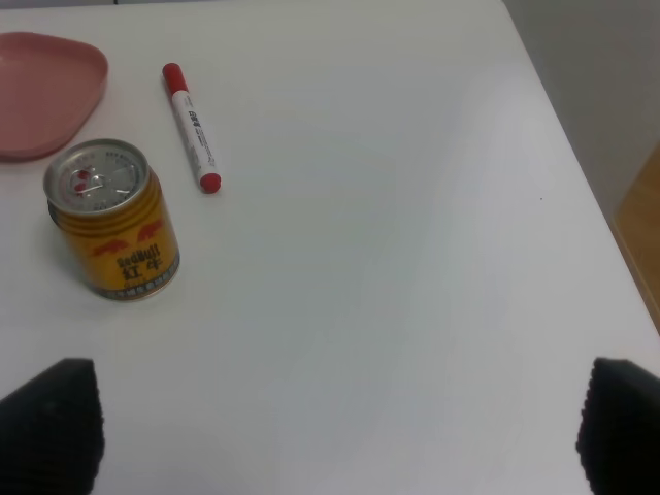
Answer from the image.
Which of these two is further from the camera: the can, the shallow pink plastic dish? Answer: the shallow pink plastic dish
What's the actual width across the can, in cm? Answer: 6.2cm
Compute the real length of the can. (Unit: cm) Answer: 10.6cm
